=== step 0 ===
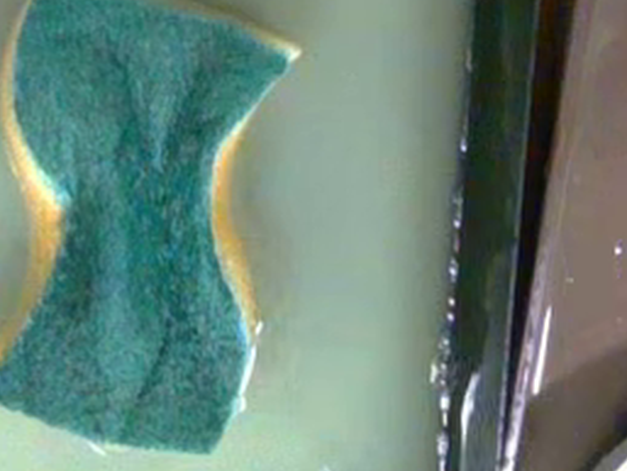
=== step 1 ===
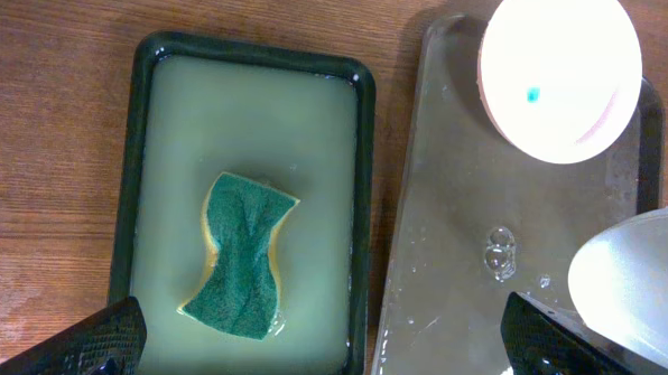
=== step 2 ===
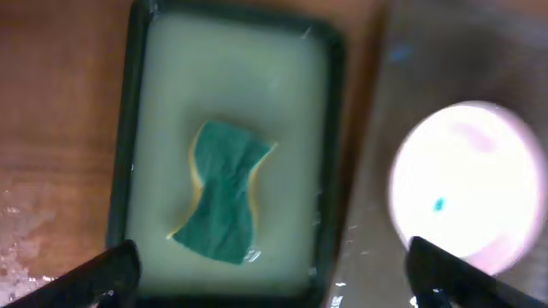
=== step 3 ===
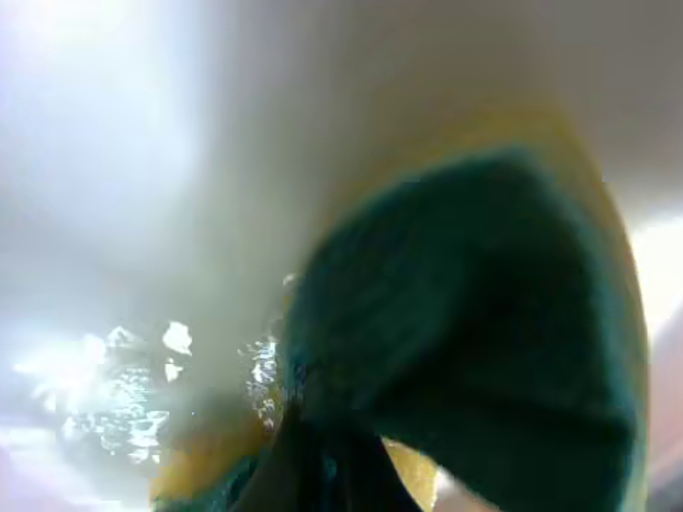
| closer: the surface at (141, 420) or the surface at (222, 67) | the surface at (222, 67) |
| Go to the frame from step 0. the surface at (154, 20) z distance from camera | 19.6 centimetres |
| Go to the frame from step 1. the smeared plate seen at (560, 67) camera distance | 38.7 centimetres |
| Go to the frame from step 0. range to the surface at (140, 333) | 20.9 centimetres |
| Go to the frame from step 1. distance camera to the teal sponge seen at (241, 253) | 27.6 centimetres |
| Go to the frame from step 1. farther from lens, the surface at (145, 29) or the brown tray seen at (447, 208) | the brown tray seen at (447, 208) |
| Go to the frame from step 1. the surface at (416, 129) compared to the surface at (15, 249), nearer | the surface at (15, 249) |
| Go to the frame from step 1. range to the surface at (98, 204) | 28.1 centimetres |
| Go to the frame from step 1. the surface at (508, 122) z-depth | 36.8 centimetres |
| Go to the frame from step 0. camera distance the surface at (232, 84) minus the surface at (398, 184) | -3.4 centimetres |
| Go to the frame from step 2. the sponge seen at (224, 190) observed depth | 24.7 centimetres |
